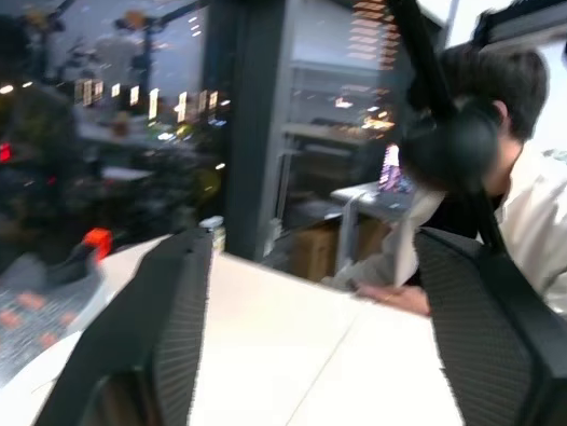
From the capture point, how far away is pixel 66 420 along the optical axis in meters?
0.058

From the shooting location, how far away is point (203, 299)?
89 millimetres

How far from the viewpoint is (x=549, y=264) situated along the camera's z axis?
26.92 inches

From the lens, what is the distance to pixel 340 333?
549 mm

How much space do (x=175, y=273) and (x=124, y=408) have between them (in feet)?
0.073

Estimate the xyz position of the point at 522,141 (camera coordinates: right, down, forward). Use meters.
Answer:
(0.413, -0.123, 0.739)

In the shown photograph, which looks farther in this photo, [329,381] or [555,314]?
[329,381]

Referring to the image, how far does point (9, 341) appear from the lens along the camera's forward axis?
32.4 centimetres

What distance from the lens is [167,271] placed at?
0.074m

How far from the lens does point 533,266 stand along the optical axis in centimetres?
70.4

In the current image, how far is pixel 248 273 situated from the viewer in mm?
725

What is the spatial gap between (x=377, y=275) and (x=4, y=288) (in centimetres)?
67.9

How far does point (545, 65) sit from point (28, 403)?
84.6 cm

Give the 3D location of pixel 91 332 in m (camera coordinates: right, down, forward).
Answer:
(-0.030, 0.019, 0.066)

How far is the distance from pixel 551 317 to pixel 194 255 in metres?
0.062

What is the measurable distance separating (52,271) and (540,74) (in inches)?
29.84

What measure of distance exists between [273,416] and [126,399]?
360 mm

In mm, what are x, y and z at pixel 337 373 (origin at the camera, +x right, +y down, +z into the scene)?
(59, 175, 464)

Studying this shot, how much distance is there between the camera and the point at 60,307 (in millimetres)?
362
